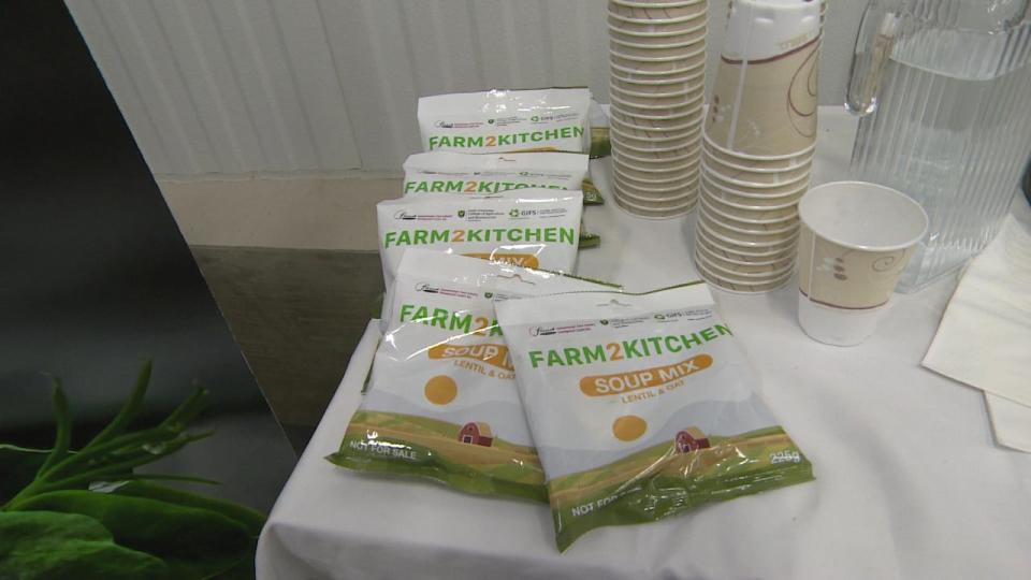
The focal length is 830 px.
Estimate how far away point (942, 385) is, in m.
0.45
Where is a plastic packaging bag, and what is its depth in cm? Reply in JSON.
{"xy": [641, 407], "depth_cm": 42.9}
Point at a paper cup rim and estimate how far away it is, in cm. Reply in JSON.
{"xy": [868, 186], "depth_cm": 48.0}
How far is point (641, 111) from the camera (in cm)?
56.4
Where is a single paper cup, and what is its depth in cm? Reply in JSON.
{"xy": [852, 257], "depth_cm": 43.3}
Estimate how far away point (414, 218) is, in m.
0.55
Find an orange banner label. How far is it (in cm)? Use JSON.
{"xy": [642, 377], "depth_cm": 44.3}
